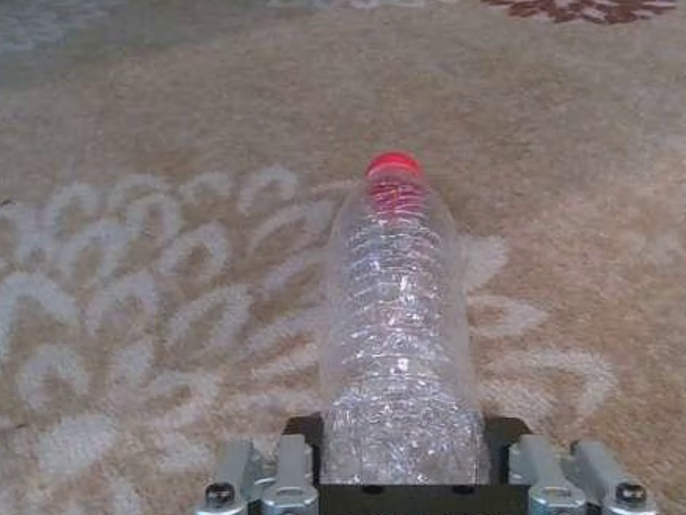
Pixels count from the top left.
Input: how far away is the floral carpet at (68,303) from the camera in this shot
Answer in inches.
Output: 12.6 inches
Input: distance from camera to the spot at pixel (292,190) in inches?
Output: 15.5 inches
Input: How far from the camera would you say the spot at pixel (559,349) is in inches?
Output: 10.7 inches
